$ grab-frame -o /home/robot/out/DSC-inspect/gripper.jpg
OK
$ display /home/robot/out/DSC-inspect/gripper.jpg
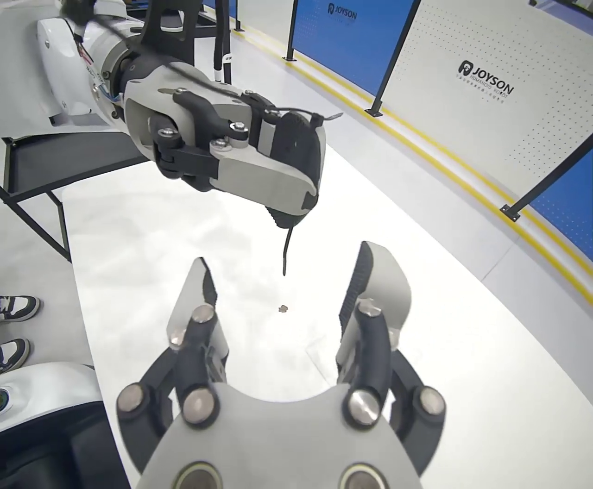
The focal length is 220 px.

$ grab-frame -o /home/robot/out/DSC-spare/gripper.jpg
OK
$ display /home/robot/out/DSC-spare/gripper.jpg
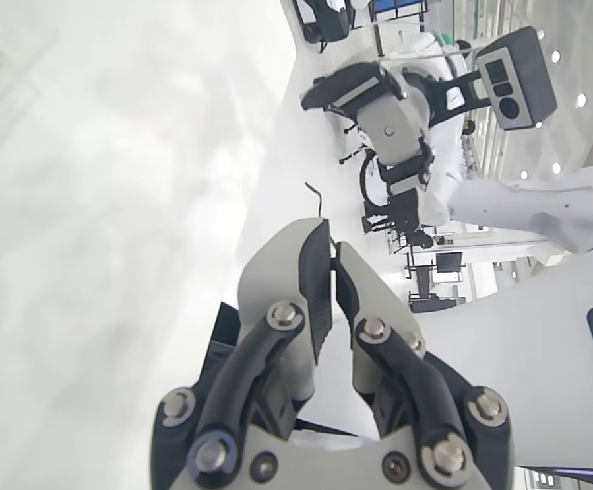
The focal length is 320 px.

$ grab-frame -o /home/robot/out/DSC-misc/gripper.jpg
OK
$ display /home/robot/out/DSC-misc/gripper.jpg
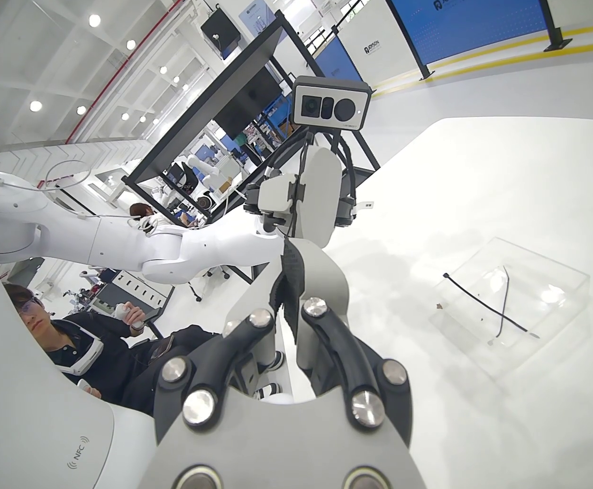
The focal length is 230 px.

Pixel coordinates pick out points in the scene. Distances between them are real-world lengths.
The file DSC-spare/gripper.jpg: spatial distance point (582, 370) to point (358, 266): 34.7 centimeters
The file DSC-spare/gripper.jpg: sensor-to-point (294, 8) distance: 217.9 centimeters
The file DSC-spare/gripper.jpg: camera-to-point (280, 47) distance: 52.5 centimeters
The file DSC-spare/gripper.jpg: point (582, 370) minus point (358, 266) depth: 17.2 centimeters
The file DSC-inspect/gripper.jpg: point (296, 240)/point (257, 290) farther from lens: point (296, 240)
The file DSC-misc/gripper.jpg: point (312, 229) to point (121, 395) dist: 116.7 centimeters
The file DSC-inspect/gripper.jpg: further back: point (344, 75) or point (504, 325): point (344, 75)
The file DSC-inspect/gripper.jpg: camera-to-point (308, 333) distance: 31.6 centimeters
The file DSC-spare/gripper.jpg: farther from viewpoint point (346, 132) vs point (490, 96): point (346, 132)
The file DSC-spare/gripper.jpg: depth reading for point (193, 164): 32.4 centimeters
